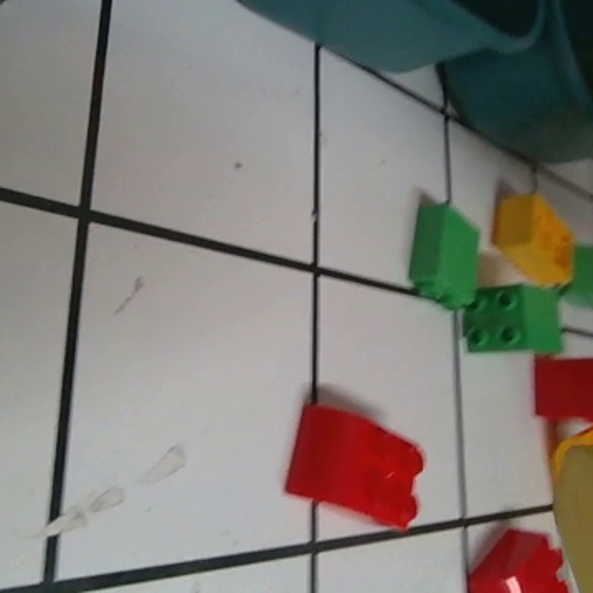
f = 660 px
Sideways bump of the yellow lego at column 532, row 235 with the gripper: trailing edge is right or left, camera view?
left
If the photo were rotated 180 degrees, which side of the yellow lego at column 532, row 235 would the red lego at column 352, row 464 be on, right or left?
right
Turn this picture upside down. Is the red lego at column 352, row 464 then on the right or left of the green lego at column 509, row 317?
right
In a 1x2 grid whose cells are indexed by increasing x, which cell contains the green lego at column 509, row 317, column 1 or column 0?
column 1
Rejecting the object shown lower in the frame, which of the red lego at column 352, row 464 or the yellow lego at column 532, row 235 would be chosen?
the yellow lego
